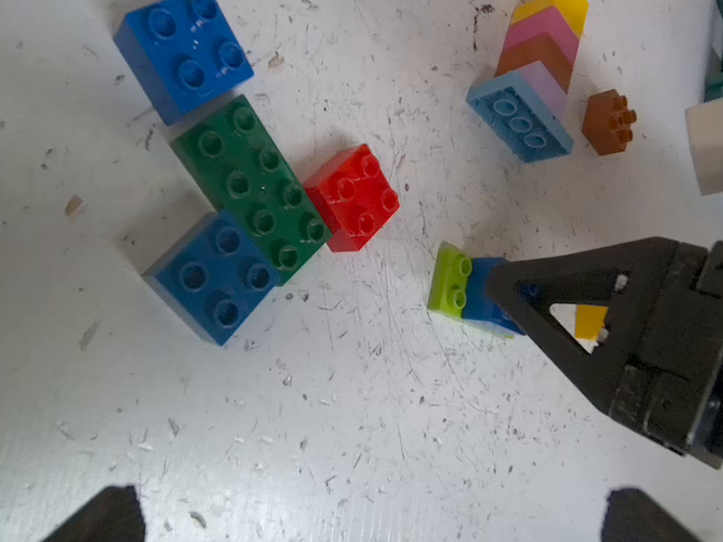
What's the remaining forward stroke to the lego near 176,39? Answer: around 105 mm
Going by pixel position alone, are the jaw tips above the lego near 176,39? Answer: no
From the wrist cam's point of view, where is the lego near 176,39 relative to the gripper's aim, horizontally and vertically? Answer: 64 mm to the left; 73 mm up
